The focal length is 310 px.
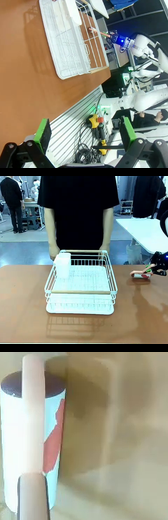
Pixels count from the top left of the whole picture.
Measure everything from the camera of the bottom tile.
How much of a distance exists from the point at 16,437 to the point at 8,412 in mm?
16

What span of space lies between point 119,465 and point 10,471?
8.2cm

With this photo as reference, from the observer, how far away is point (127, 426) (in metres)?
0.214

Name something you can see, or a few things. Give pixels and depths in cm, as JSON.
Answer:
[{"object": "roll", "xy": [12, 443], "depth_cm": 19.1}]

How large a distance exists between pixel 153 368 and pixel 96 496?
0.128 metres

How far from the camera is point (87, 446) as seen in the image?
9.52 inches

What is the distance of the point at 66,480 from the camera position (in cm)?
27.7

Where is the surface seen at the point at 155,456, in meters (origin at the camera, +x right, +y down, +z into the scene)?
(0.049, 0.013, 0.212)

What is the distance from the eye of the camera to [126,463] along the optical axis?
0.755 ft

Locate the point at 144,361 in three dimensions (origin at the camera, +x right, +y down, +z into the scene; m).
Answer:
(0.036, -0.045, 0.182)

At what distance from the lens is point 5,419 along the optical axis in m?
0.192

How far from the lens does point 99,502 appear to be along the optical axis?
0.268 metres

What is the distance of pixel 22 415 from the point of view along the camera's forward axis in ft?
0.573

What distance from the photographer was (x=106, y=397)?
0.211 metres

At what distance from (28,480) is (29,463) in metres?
0.012
